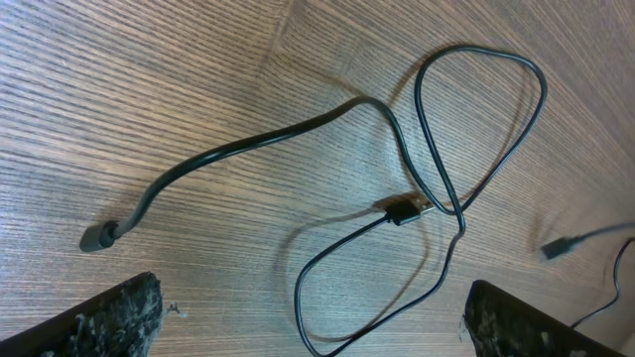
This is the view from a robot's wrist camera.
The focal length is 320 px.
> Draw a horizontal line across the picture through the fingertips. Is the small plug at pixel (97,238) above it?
Yes.
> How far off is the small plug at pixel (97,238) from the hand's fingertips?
Approx. 103 millimeters.
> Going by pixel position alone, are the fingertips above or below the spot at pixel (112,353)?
Above.
